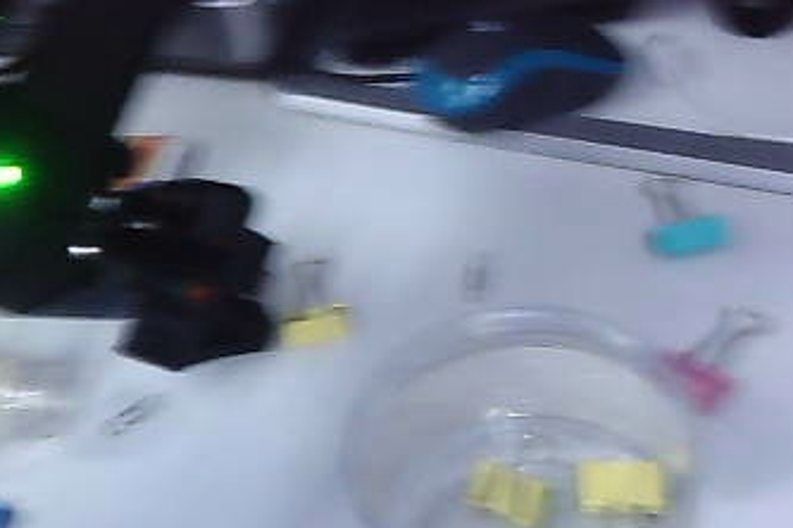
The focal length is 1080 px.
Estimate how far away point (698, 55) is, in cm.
49.5
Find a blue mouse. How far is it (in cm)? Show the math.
Position in the image: (494, 74)
Edges: (415, 79), (621, 70)
Apparent span = sqrt((621 - 415)**2 + (79 - 70)**2) = 206 px
Actual span ~ 9.0 cm
Depth = focal length * actual span / apparent span = 1080 * 9.0 / 206 = 47.2 cm
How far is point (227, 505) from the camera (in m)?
0.389
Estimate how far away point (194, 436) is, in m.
0.413
